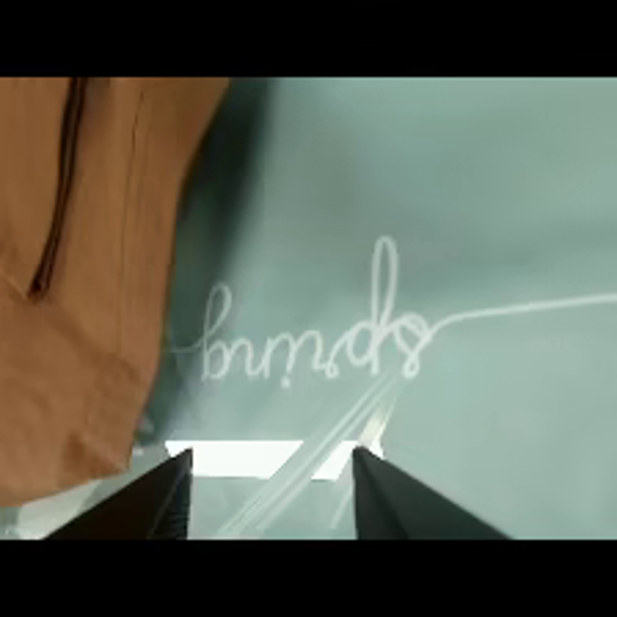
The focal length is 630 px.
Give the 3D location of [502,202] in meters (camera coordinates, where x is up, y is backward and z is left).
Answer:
(0.037, -0.167, -0.062)

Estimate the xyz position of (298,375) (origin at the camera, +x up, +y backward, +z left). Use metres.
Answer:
(-0.012, -0.234, -0.011)

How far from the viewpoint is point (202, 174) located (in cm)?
21.6

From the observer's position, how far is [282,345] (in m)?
0.232

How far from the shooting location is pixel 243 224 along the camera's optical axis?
0.706 ft

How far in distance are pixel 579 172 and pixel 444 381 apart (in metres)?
0.075

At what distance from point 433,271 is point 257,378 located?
8.8 cm

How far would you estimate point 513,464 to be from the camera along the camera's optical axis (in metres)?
0.203

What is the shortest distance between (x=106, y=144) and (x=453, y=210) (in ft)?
0.401

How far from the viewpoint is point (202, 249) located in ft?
0.758

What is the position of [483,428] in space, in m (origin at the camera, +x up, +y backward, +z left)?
(-0.027, -0.202, -0.069)

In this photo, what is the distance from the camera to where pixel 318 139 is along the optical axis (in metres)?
0.186

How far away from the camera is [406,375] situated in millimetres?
209

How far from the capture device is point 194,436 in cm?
28.5

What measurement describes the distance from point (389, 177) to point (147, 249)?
3.89 inches

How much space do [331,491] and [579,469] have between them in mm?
95

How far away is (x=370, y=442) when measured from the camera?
23.1cm

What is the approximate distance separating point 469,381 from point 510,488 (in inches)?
1.61

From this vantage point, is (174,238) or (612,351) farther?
(174,238)
